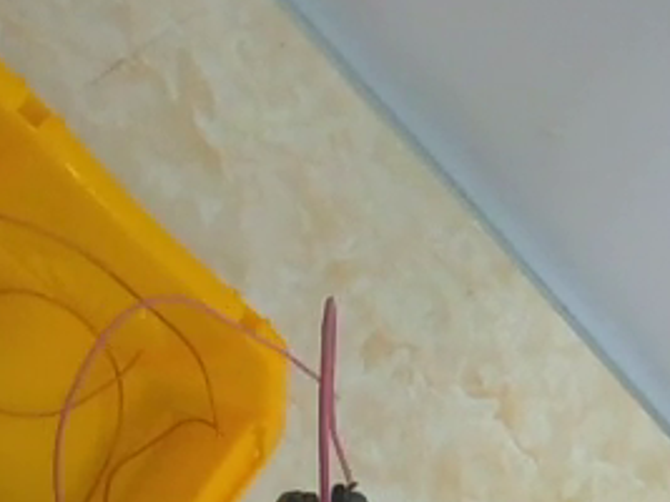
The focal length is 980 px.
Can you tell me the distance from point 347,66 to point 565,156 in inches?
4.19

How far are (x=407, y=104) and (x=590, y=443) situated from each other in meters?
0.202

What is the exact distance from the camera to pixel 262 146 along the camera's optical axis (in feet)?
1.375

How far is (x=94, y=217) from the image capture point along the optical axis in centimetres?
28.9

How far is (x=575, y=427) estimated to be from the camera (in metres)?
0.509

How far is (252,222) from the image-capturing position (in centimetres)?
41.0

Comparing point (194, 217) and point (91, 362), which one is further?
point (194, 217)

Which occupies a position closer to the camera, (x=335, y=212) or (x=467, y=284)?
(x=335, y=212)

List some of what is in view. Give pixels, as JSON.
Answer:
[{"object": "thin reddish cable", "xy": [329, 370]}]

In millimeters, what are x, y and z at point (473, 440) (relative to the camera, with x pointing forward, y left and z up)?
(464, -66, -91)

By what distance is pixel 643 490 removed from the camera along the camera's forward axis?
534 mm

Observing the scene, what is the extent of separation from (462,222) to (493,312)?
4.7 cm

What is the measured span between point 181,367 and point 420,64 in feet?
0.634

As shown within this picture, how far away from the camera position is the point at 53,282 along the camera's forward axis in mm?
336

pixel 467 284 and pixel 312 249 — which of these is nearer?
pixel 312 249

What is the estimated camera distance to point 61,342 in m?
0.345

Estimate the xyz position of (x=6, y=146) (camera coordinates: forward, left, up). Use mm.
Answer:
(282, 93, 29)

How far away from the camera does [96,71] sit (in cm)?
38.0
